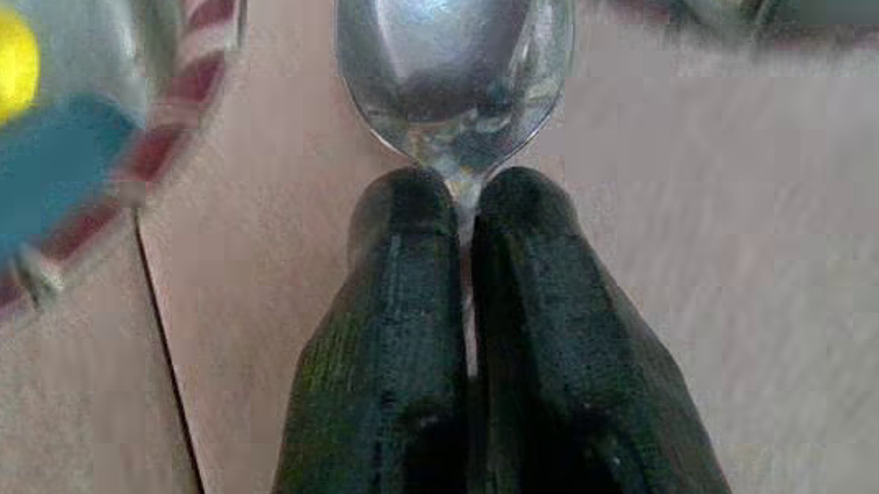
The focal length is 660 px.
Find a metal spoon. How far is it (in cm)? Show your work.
Location: (457, 25)
Opposite edges: (338, 19), (573, 29)
Size in pixels = sqrt((573 - 338)**2 + (29 - 19)**2) = 235 px
Physical size ~ 4.1 cm
Distance from the camera = focal length * physical size / size in pixels = 660 * 4.1 / 235 = 11.5 cm
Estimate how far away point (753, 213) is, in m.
0.14
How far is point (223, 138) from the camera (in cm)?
13.4
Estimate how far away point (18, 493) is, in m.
0.10
